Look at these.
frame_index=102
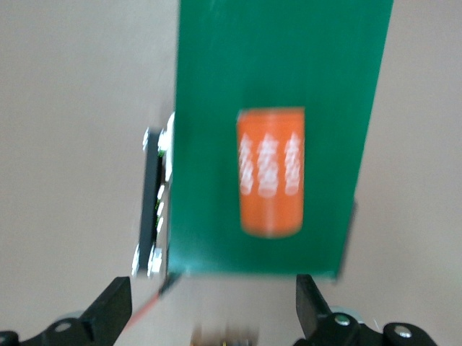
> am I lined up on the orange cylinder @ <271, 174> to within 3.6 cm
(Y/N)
N
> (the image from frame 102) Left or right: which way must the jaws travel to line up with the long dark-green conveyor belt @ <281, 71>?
right
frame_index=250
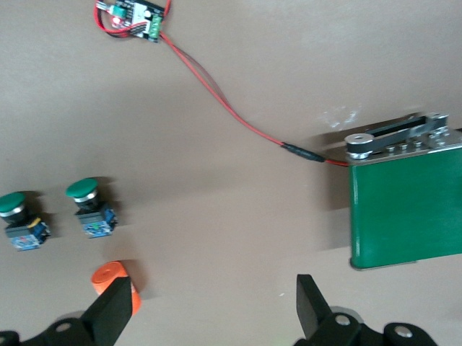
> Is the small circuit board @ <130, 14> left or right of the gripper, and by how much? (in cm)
left by 9.6
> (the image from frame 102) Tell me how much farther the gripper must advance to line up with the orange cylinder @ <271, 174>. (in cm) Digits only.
2.0
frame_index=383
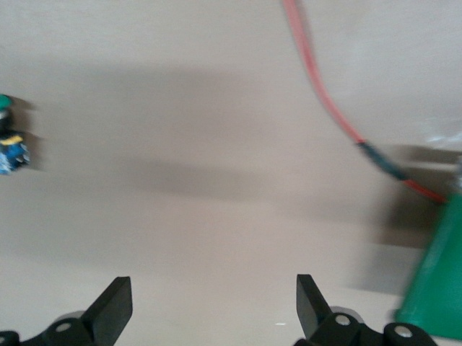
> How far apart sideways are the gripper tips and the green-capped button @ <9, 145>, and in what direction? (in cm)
left by 22.1
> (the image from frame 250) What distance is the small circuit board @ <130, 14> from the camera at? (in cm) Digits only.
28.6
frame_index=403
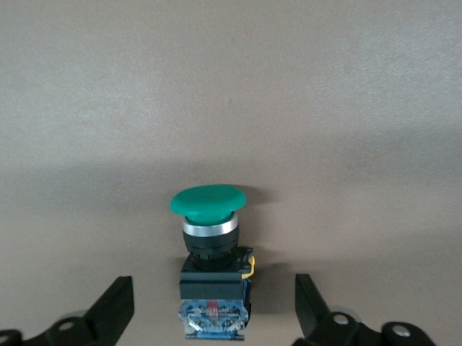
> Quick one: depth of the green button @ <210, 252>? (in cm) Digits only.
14.1
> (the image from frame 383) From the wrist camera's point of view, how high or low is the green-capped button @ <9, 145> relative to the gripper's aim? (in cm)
up by 8.3
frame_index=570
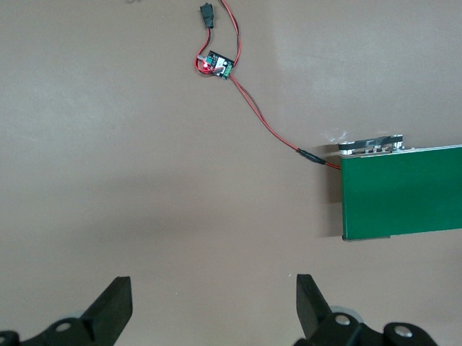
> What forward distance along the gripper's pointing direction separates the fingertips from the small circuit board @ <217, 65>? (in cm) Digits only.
36.1
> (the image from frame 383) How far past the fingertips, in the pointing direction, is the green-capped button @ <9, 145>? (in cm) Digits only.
12.9
